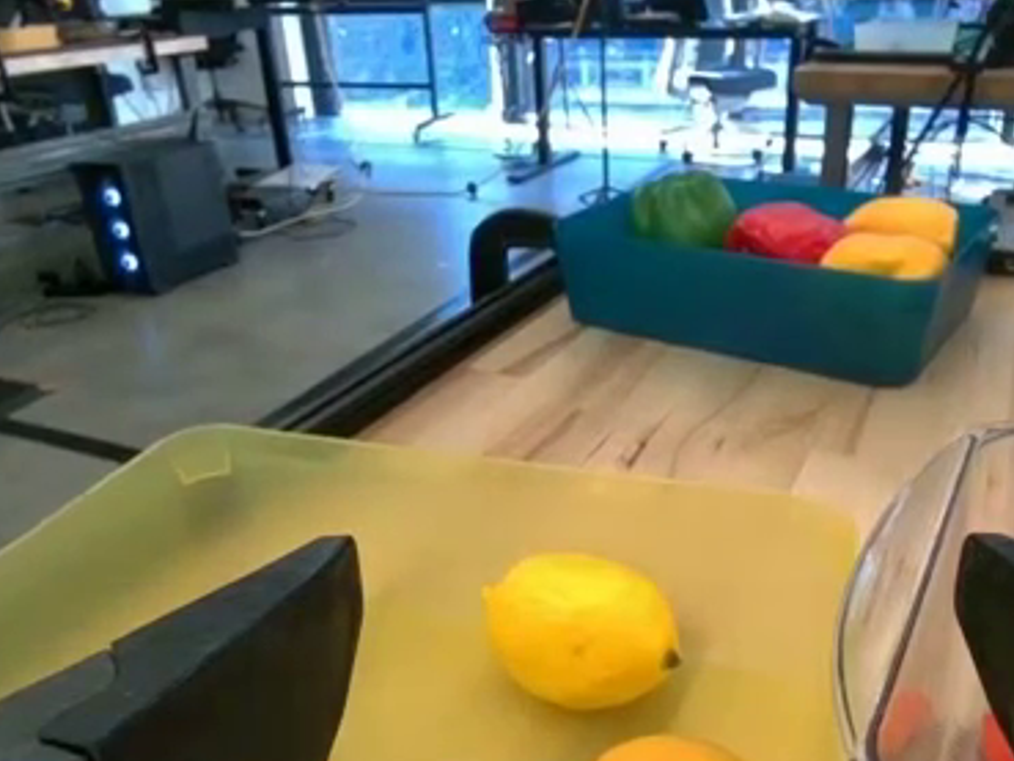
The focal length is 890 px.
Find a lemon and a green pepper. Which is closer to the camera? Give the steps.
Lemon: at (583, 635), depth: about 27.3 cm
Green pepper: at (682, 207), depth: about 60.6 cm
Depths: 27.3 < 60.6
Closer to the camera: lemon
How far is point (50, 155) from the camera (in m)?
3.051
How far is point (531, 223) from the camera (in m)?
0.694
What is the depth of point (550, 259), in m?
0.685
